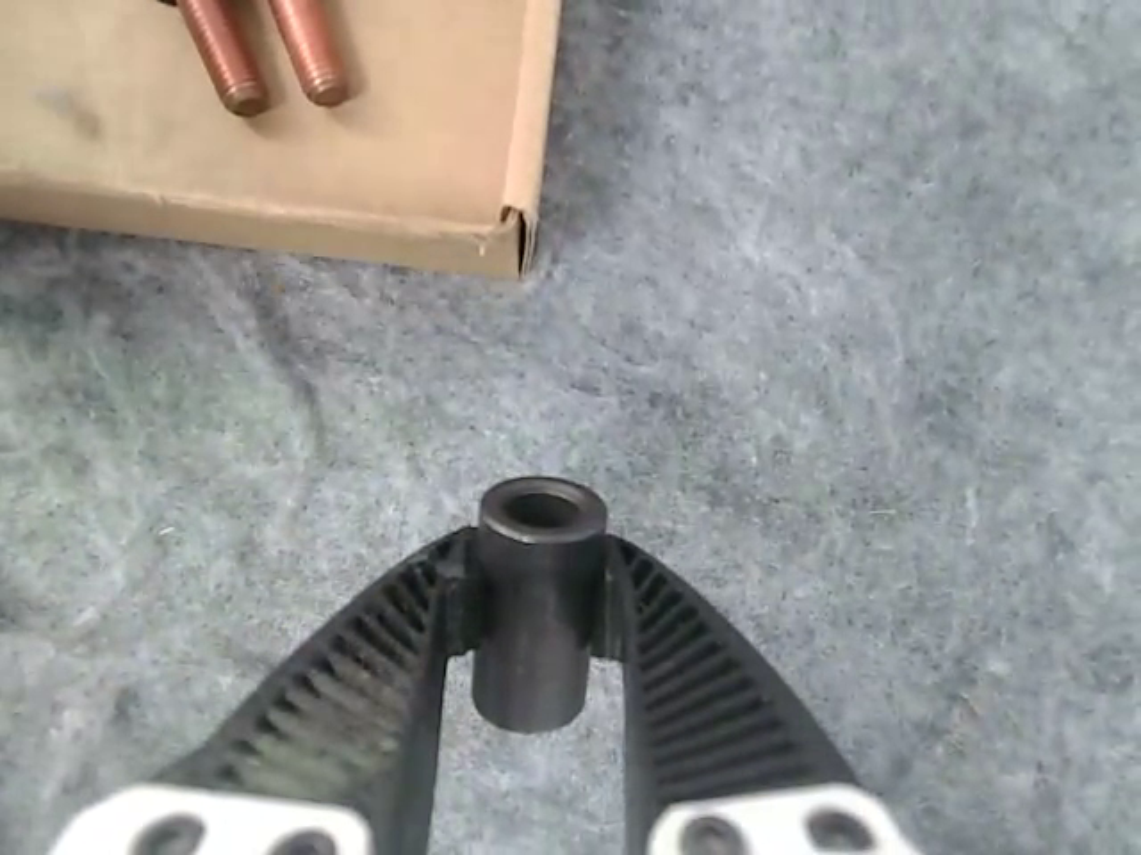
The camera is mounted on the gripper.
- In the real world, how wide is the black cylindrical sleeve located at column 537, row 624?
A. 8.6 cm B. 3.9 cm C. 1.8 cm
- C.
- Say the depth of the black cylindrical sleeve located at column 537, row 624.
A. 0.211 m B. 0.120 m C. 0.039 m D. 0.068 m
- B.
